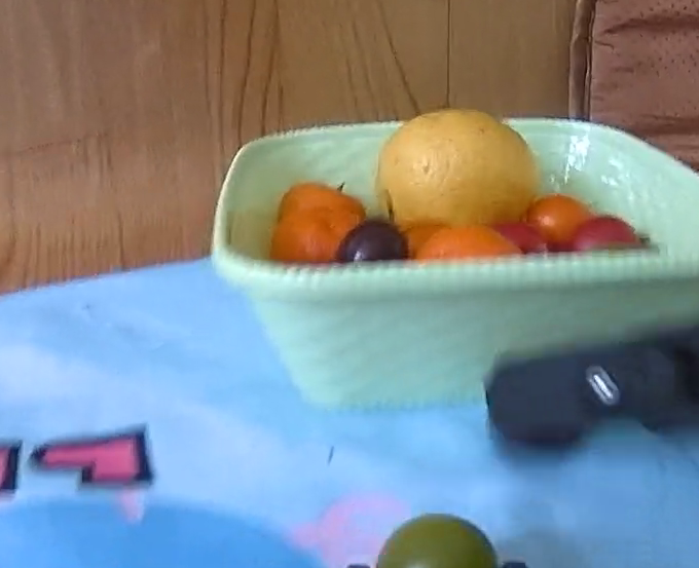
> Give me the range from the camera to the point at column 558, row 322. I need it in centimeters. Digits only.
20.3
> What depth would a depth sensor at the camera report for the green tomato at column 436, row 567, in centimeters? Digits only.
13.7
> Any idea how far the green tomato at column 436, row 567 is from the green bowl at column 487, row 316, in centimeters? Digits only.
8.0
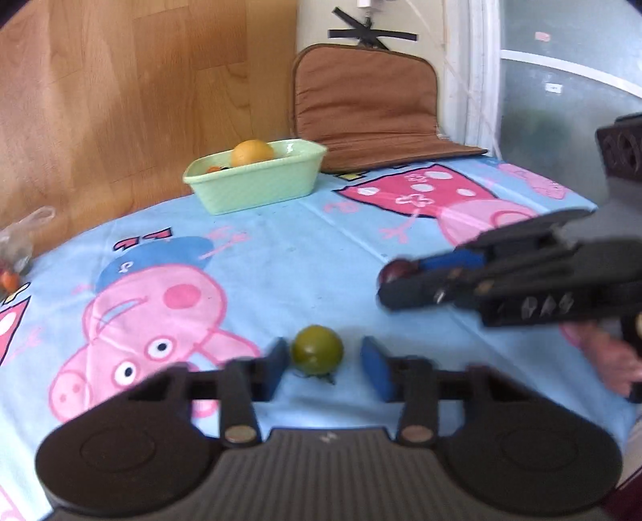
> Give me the range from the camera to the point at column 264, row 236. I need it in centimeters. Digits only.
26.8
> What depth would a depth sensor at the camera report for the purple fruit at column 395, row 270, in centimeters? Digits only.
16.5
> Any idea how far the brown cushion at column 367, row 104 is from the wooden board at column 140, row 92, in centimeters? Digits only.
40.8
